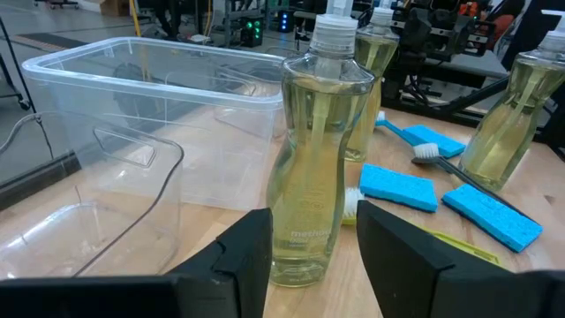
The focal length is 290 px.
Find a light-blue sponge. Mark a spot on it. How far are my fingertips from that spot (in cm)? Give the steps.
Where the fingertips would meet: pixel (311, 211), depth ≈ 11.0 cm
Light-blue sponge: pixel (391, 185), depth ≈ 39.7 cm
Forward = object depth − fingertip depth = 39.7 − 11.0 = 28.7 cm
Right of the fingertips ≈ 13.8 cm
Down from the fingertips ≈ 1.4 cm
Distance = √(forward² + right² + down²) = √(28.7² + 13.8² + 1.4²) = 31.9 cm
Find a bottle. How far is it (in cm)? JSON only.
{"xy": [327, 83], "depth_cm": 17.1}
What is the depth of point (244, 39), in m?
5.049
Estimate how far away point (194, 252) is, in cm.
28.7
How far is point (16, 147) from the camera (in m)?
1.819
